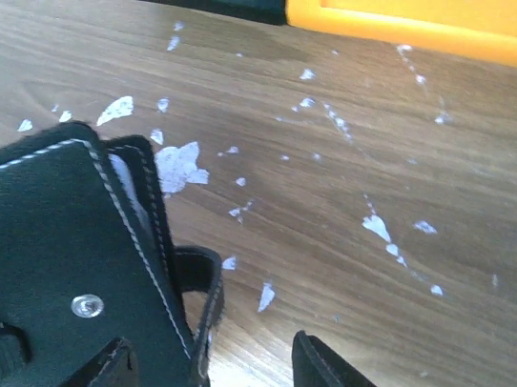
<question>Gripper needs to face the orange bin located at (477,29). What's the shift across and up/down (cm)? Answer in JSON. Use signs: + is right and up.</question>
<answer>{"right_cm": 9.3, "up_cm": 7.8}</answer>
